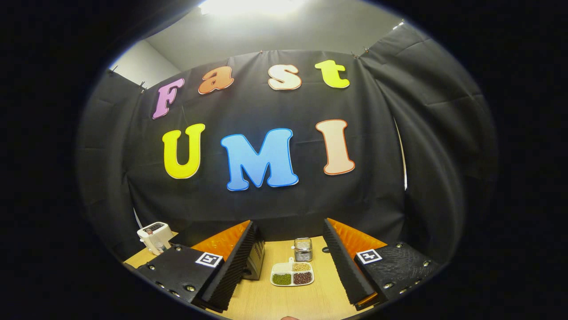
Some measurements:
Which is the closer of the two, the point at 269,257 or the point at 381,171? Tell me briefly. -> Should be the point at 269,257.
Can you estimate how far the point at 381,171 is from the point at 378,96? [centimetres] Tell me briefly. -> Best guess: 50.8 cm.
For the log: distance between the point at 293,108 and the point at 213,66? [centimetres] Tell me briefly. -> Around 67.0 cm.
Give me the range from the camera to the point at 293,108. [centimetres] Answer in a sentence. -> It's 65.7 cm away.
